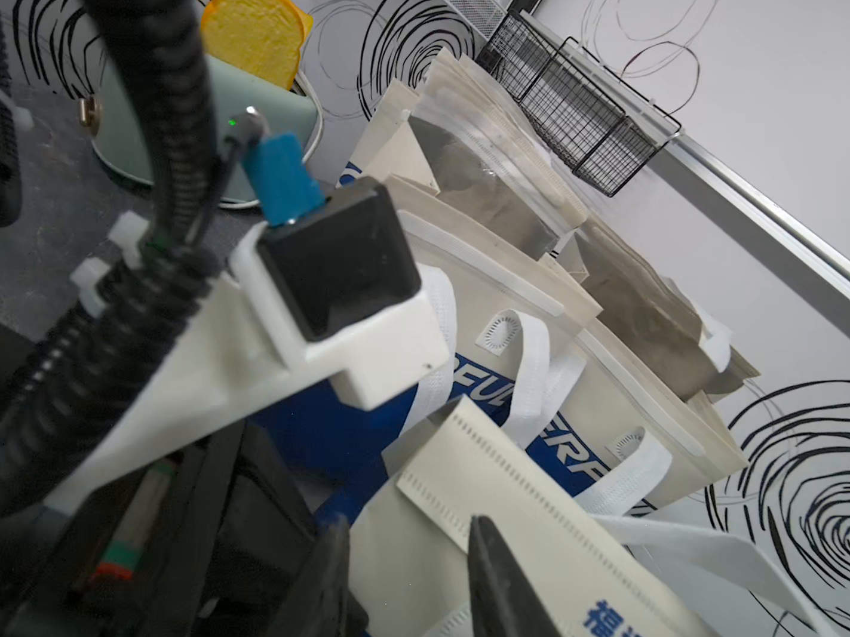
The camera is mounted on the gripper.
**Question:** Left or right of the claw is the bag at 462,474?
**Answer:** Right.

